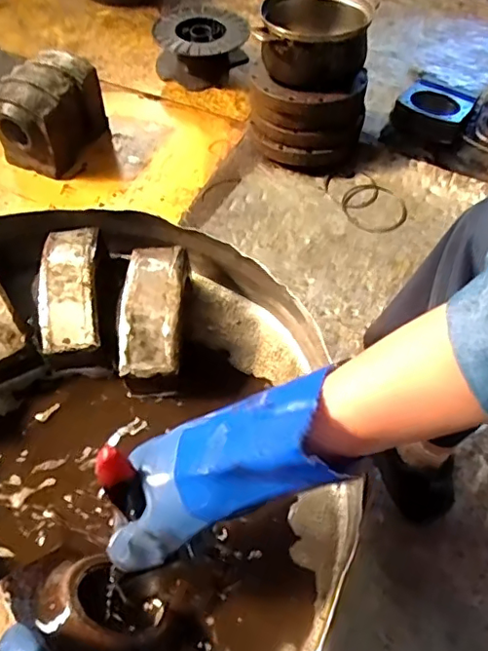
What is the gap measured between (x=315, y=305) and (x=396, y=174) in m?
0.325

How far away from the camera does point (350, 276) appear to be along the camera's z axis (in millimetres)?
995

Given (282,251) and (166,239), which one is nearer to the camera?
(166,239)

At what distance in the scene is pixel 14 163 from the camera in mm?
1205

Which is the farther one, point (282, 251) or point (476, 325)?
point (282, 251)

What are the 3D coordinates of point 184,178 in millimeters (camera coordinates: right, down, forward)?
(-126, -312, 1187)

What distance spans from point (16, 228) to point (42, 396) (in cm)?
19.9

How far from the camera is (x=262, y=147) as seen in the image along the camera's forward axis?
1095mm

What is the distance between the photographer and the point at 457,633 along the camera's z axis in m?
0.700

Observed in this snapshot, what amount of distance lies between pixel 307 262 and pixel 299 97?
11.72 inches

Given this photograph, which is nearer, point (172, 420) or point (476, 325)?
point (476, 325)

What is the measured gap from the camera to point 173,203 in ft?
3.808

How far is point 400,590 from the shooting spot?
0.724m

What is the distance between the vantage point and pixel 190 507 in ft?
1.233

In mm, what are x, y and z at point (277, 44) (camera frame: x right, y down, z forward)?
(59, -496, 980)

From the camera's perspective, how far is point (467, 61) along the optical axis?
49.04 inches

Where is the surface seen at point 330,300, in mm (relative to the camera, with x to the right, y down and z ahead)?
(151, -44, 977)

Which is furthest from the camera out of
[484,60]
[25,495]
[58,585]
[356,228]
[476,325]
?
[484,60]

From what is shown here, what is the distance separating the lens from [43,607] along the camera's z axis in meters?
0.439

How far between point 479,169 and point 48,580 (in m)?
1.013

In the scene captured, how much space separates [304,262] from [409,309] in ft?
1.281

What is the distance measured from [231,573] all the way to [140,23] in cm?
142.8

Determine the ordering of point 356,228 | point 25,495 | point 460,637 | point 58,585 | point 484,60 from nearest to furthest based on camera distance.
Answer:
point 58,585, point 25,495, point 460,637, point 356,228, point 484,60
